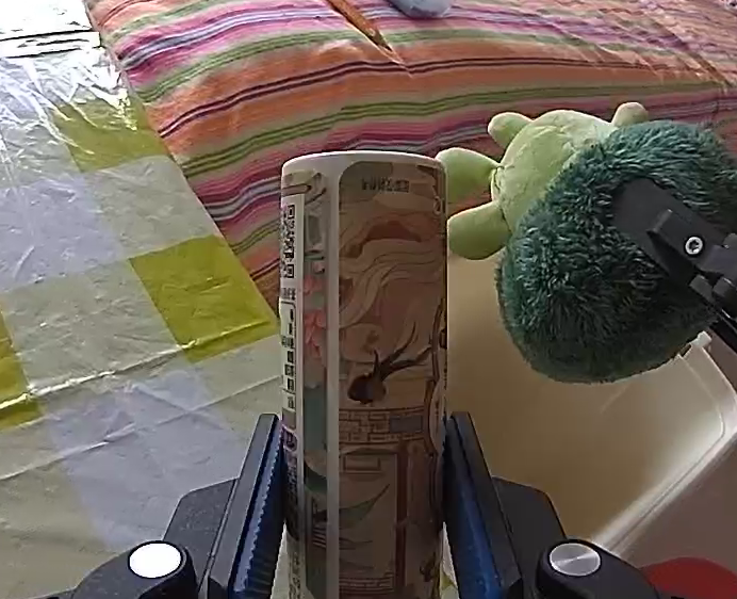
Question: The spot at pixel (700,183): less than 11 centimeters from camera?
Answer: No

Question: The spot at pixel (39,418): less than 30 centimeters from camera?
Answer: Yes

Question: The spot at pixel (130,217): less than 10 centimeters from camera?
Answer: No

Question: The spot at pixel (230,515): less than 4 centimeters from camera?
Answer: No

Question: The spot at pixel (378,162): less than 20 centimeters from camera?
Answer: Yes

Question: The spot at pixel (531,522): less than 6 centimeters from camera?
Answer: No

